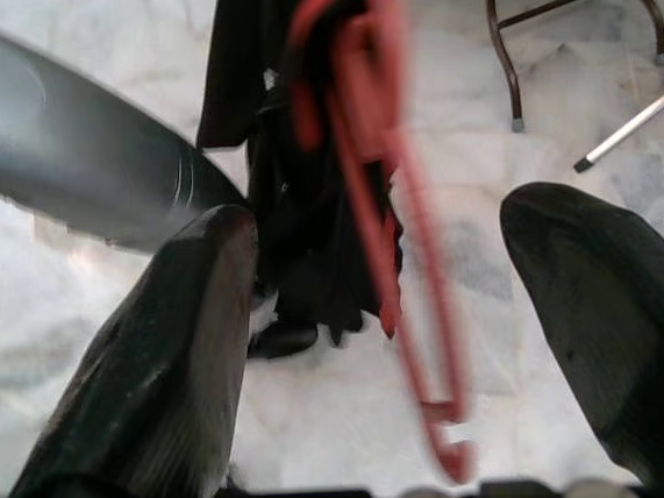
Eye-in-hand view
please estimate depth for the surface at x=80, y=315 83.8 cm
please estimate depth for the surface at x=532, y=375 74.3 cm
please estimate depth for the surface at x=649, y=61 94.5 cm
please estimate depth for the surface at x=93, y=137 27.5 cm
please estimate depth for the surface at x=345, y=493 6.1 cm
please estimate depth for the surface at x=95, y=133 27.6 cm
